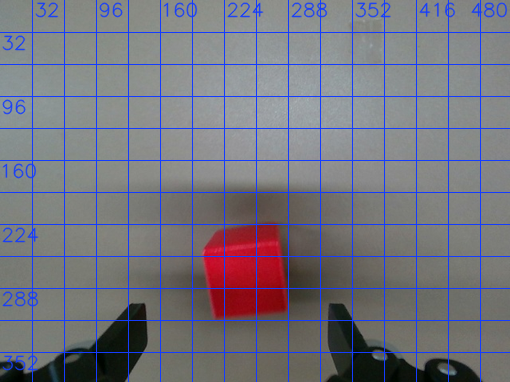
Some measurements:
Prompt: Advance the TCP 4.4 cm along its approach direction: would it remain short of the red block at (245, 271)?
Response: No.

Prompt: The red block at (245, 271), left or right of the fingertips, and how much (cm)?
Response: Right by 0.3 cm.

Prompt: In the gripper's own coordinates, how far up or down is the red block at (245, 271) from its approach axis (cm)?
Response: Up by 1.4 cm.

